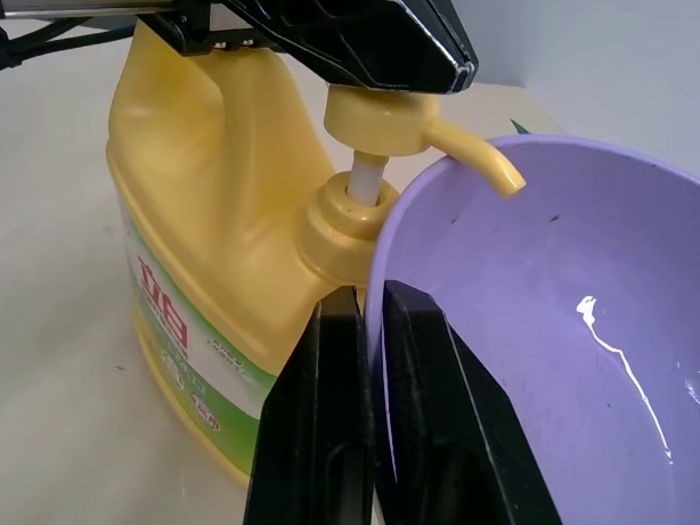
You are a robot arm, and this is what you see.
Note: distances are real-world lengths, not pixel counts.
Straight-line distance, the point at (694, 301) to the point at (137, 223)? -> ~193 mm
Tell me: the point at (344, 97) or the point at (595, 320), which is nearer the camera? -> the point at (344, 97)
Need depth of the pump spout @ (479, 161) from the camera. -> ~89 mm
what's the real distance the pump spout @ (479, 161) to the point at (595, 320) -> ~86 mm
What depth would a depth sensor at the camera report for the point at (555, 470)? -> ~126 mm
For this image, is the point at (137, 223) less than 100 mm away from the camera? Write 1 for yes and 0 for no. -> 0
